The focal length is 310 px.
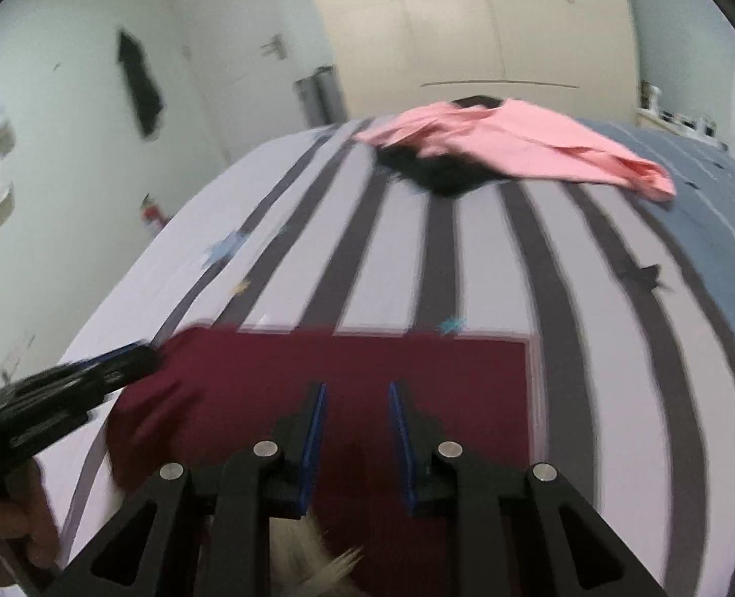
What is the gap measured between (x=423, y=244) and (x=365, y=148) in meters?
0.397

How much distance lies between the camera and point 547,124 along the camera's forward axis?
0.450 meters

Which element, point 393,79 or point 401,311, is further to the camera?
point 393,79

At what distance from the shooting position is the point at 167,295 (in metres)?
0.390

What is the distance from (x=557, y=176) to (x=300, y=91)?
1.500 metres

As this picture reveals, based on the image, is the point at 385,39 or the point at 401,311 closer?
the point at 401,311

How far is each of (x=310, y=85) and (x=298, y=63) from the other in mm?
480

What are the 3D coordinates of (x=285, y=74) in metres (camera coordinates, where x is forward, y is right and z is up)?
(1.633, -0.520, 1.489)

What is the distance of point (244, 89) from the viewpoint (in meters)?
1.729

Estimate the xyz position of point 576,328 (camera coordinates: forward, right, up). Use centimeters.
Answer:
(21.2, 16.9, -2.3)

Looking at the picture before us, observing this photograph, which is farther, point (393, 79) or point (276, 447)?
point (393, 79)

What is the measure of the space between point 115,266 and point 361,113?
5.211ft

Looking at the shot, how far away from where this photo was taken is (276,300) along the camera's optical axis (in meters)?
0.319

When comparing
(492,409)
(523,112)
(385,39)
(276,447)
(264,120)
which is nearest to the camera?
(276,447)

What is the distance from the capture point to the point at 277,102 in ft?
5.860

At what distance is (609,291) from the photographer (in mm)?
228

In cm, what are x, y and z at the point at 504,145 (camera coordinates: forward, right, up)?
(43.4, 22.5, 25.2)

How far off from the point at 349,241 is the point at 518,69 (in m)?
1.345

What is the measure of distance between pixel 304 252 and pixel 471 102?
0.504 metres

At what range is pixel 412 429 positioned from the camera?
85mm

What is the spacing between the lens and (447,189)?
39.5 centimetres

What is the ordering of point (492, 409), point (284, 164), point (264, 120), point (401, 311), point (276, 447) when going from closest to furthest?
1. point (276, 447)
2. point (492, 409)
3. point (401, 311)
4. point (284, 164)
5. point (264, 120)

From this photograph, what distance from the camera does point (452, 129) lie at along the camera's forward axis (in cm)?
44.8
